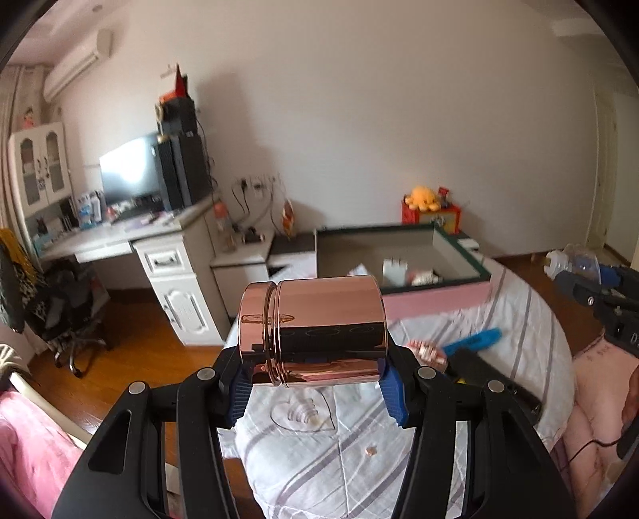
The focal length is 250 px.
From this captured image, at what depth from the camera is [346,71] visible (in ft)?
3.481

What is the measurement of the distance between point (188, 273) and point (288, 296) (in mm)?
1070

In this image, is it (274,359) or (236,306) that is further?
(236,306)

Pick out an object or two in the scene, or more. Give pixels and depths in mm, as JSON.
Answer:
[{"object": "pink-and-white block toy", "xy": [429, 351], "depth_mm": 228}, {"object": "striped bed cover", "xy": [320, 459], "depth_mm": 176}, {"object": "shiny copper jar", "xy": [314, 331], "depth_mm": 83}, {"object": "white charger", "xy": [393, 272], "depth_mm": 374}, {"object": "pink box", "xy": [435, 296], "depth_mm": 325}]

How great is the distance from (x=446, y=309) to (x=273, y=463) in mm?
315

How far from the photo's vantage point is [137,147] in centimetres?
105.2

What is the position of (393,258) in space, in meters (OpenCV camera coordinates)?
(0.167, -0.010, 0.496)

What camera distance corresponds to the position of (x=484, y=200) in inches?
55.46

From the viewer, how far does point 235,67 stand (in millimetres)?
1022

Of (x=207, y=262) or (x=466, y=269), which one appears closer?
(x=466, y=269)

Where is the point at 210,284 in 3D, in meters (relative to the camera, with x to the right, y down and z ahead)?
(-0.518, 0.109, 1.163)

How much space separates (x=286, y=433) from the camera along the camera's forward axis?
20.5 cm

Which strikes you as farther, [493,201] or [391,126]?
[493,201]

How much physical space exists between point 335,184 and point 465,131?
37.50 inches

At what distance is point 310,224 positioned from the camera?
4.861ft

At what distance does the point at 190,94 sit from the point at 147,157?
0.454 m

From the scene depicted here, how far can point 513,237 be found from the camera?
1539 mm

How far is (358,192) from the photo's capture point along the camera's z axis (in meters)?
1.395
